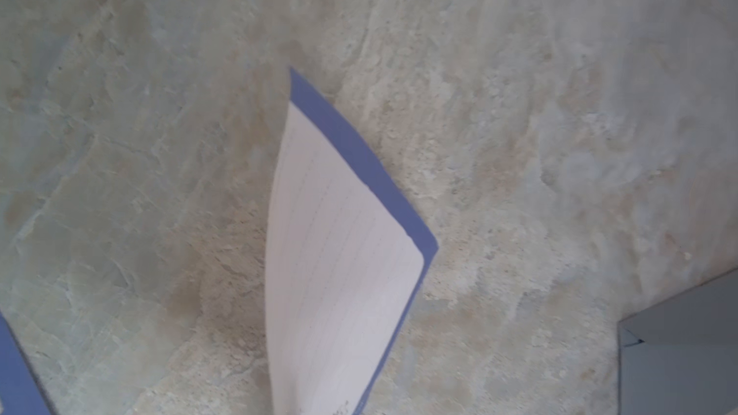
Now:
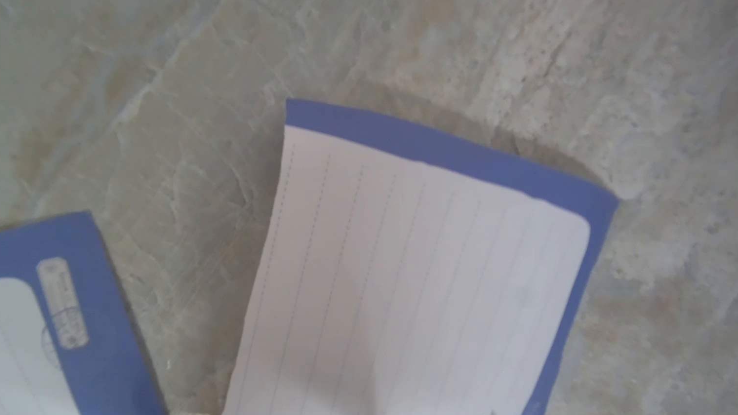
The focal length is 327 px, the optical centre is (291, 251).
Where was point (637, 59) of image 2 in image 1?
[407, 152]
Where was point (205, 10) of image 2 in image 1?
[80, 153]
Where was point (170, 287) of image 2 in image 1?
[71, 358]
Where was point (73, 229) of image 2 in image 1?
out of view
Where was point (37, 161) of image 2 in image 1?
out of view
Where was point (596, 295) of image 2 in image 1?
[415, 315]
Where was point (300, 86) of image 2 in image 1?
[160, 197]
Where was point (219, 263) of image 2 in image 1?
[111, 333]
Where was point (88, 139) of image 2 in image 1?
out of view
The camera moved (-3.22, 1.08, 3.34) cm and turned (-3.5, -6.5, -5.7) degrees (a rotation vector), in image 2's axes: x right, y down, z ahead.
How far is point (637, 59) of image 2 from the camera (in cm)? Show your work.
Match in image 1: (407, 152)
Lens distortion: small, but non-square pixels can throw off triangulation
Estimated depth ~ 9.3 cm
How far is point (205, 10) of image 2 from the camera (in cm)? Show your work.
Match in image 1: (80, 153)
Lens distortion: small, but non-square pixels can throw off triangulation
Estimated depth ~ 7.7 cm
